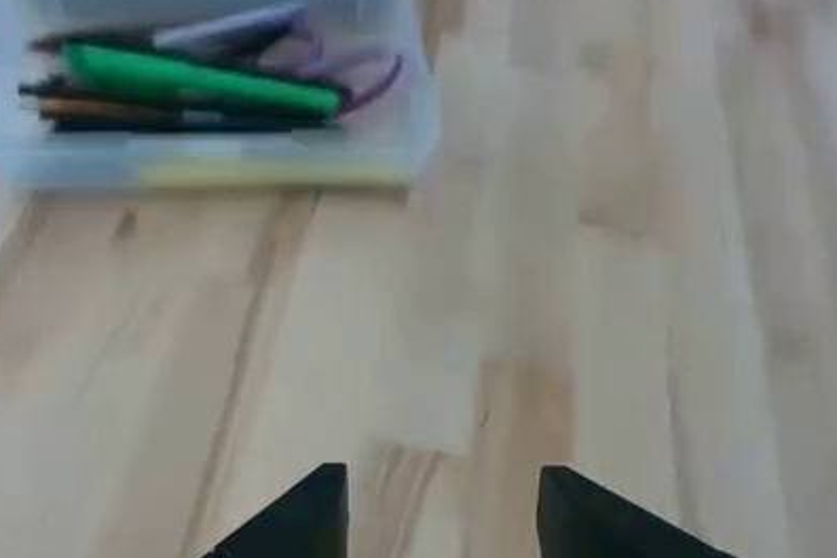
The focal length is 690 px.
lateral correction for the green pen at (197, 81): left
Cam-frame gripper up/down to face the green pen at (197, 81): up
